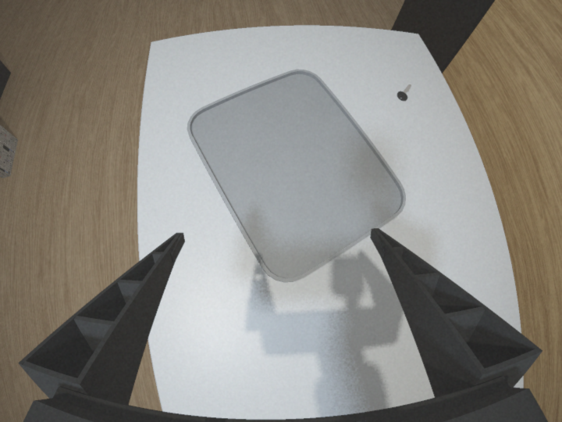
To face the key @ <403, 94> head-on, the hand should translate 22.4 centimeters right and 7.4 centimeters up.
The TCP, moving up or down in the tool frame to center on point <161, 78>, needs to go 10.0 centimeters up.
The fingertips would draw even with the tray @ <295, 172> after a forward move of 23.7 centimeters.
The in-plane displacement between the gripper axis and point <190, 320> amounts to 10.7 centimeters left and 18.1 centimeters down.
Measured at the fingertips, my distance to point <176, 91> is 37.2 centimeters.
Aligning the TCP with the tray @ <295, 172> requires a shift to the right.
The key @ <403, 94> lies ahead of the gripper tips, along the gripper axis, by 35.3 centimeters.
